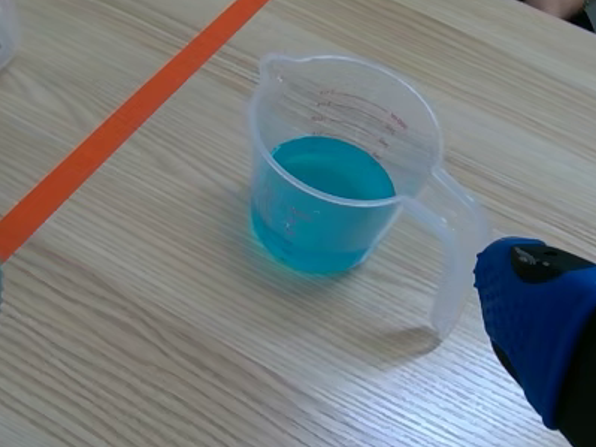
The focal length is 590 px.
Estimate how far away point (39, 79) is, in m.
0.379
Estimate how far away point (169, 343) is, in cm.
29.6
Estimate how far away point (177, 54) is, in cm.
40.8
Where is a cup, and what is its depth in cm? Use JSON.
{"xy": [345, 138], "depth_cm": 33.4}
